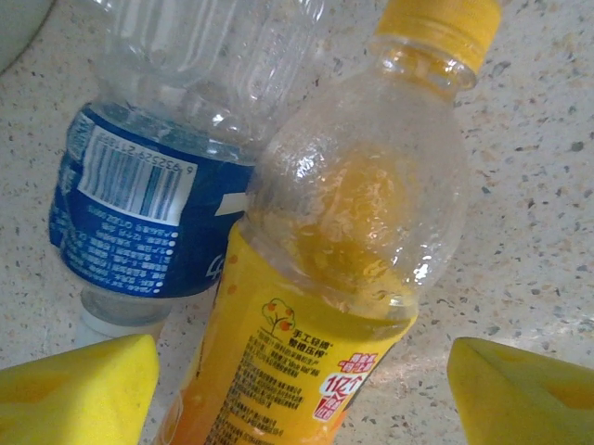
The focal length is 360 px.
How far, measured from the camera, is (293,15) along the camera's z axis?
140 mm

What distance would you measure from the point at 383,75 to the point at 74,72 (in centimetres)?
15.5

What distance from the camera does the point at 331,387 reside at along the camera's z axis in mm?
96

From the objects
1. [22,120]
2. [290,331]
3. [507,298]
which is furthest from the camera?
[22,120]

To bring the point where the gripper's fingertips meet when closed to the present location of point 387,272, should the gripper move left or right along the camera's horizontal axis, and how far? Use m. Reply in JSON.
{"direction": "right", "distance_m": 0.022}

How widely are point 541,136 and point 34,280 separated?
9.74 inches

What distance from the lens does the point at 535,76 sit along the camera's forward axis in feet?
0.396

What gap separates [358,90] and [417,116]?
17 mm

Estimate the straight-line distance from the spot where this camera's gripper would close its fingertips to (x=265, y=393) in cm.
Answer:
1.5

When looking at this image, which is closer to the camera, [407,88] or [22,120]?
[407,88]

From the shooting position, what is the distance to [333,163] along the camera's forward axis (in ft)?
0.320

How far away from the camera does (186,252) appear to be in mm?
107

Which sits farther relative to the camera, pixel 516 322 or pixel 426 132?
pixel 516 322

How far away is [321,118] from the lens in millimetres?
102

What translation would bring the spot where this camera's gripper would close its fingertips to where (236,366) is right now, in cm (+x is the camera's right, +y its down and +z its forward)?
(-1.8, 0.5, 0.4)

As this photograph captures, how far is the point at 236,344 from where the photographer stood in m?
0.097

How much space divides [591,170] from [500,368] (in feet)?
0.290

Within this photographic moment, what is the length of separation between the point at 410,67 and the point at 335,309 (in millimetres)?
63

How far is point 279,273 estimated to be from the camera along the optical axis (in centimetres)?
8.8

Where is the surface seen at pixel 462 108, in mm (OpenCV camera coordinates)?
(59, -40, 128)

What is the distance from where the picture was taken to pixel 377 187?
0.094m

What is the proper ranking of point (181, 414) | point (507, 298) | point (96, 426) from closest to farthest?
1. point (96, 426)
2. point (181, 414)
3. point (507, 298)

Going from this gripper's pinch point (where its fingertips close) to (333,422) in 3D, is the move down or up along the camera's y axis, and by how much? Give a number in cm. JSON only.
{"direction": "down", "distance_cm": 2.5}

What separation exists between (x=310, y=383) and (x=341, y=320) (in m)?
0.021

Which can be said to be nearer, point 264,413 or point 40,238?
point 264,413

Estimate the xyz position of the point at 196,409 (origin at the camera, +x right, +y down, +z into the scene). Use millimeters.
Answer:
(-30, 55, 106)

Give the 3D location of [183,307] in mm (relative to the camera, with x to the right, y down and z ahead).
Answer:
(-54, 40, 171)
